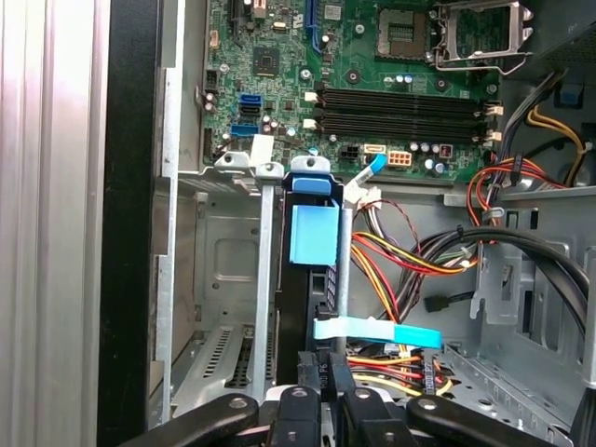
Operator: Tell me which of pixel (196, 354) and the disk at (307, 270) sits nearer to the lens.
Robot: the disk at (307, 270)
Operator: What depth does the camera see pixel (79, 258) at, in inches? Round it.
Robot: 12 inches
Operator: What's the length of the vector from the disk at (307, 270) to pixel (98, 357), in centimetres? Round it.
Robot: 9 centimetres
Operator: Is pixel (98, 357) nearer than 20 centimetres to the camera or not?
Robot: yes
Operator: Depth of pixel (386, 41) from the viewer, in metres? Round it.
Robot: 0.30 metres
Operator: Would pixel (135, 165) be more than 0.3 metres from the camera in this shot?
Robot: no
